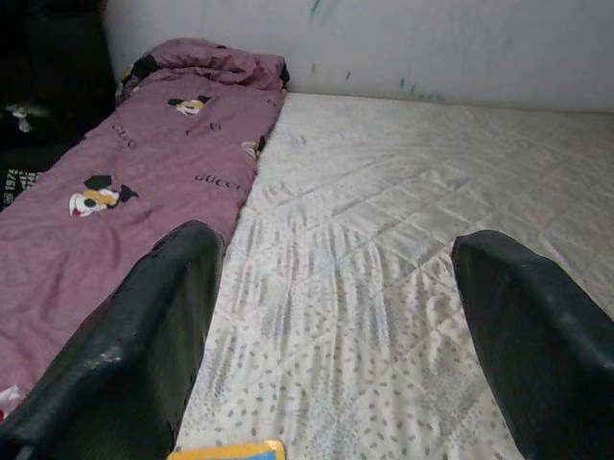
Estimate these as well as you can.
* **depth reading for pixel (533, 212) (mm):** 801
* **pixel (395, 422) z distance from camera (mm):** 430
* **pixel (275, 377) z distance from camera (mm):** 465
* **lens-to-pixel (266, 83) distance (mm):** 1185
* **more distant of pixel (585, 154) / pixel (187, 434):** pixel (585, 154)
